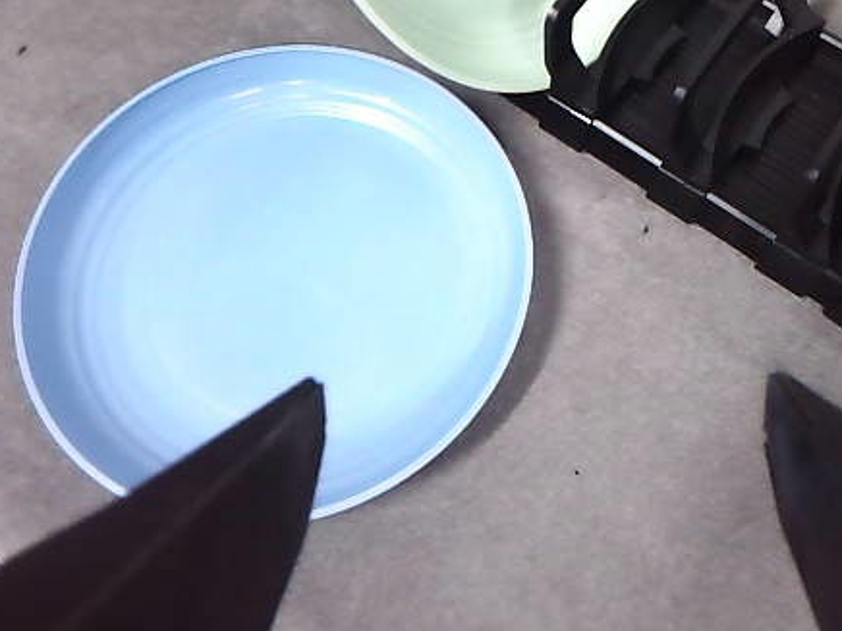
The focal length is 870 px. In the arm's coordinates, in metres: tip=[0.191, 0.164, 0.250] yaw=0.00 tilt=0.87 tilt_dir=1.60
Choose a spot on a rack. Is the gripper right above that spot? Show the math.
Rack: at (781, 141)
Going straight down, the gripper lands at: (557, 567)
Offset right in the picture ≈ 0.100 m
Offset up in the picture ≈ 0.178 m
Picture right, in the arm's axes = (cos(yaw), sin(yaw)) = (cos(0.00), sin(0.00)) = (1.000, 0.000)
Picture up, in the arm's axes = (-sin(yaw), cos(yaw)) = (0.000, 1.000)
Move = offset right × picture right + offset up × picture up = 0.100 × (1.000, 0.000) + 0.178 × (0.000, 1.000) = (0.100, 0.178) m
Goal = tip + move = (0.191, 0.164) + (0.100, 0.178) = (0.291, 0.342) m
Distance to move = √(0.100² + 0.178²) = 0.204 m
Lined up (within 0.02 m)? 0.204 ≥ 0.02, so no
